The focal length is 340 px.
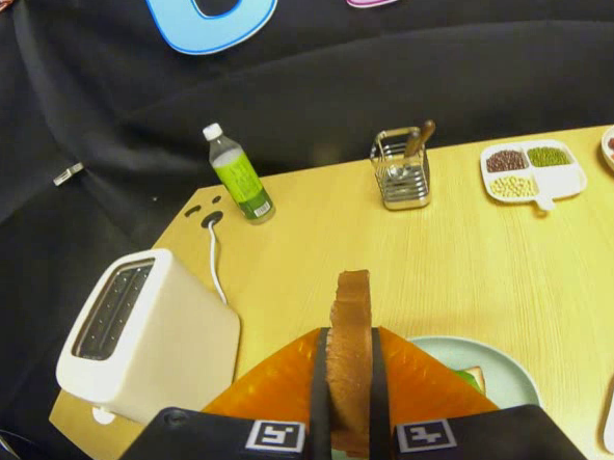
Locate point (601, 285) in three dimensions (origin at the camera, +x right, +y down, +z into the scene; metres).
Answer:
(0.317, 0.082, 0.268)

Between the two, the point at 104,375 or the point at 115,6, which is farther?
the point at 115,6

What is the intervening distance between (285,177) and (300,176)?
4.4cm

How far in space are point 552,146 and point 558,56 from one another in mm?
219

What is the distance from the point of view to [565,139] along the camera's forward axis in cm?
46.3

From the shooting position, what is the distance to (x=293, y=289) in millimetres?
464

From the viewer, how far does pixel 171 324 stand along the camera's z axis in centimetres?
29.4

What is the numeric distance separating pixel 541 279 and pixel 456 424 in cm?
33.8

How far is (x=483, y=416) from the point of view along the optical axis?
6.7 centimetres

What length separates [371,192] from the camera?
57.7 cm

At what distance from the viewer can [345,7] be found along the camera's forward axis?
18.59 inches

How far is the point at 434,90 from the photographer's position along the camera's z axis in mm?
553

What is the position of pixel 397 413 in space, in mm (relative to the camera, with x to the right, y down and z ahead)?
(23, 61, 82)

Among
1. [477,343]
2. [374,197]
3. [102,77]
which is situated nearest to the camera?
[477,343]

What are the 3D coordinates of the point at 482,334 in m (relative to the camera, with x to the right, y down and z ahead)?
(0.175, 0.129, 0.303)

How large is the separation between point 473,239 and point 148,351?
400 mm

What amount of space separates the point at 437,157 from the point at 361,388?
22.51 inches

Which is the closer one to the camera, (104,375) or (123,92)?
(104,375)

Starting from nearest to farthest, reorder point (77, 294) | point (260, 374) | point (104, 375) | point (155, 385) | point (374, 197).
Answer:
point (260, 374)
point (104, 375)
point (155, 385)
point (374, 197)
point (77, 294)

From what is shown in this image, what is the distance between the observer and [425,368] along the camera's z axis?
108mm

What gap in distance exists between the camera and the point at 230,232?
64.3cm

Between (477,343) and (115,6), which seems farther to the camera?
(115,6)

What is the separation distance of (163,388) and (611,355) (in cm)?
41.4
